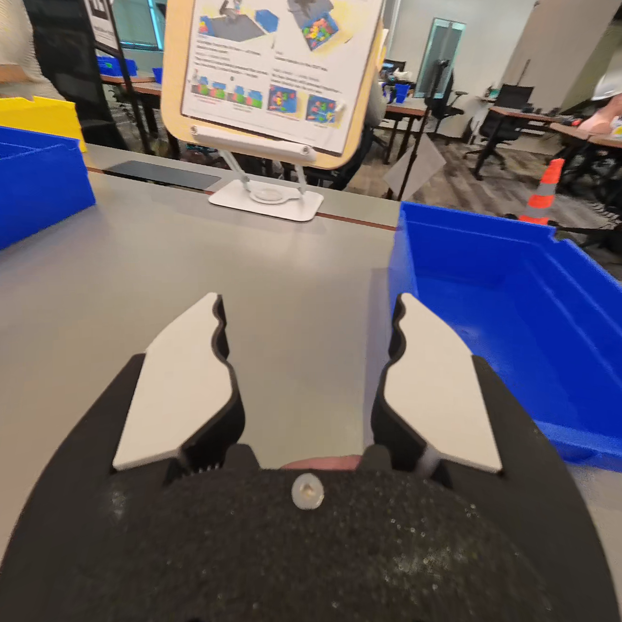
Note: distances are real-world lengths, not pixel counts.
* **Distance (the spot at pixel (506,11), the spot at pixel (429,435)):** 7402 mm
* **camera-nearest of the spot at pixel (506,11) and the spot at pixel (272,29):** the spot at pixel (272,29)
* **farther object (the spot at pixel (216,3) | the spot at pixel (429,435)):** the spot at pixel (216,3)
* **depth to the spot at pixel (525,193):** 3337 mm
* **depth of the spot at pixel (384,232):** 528 mm
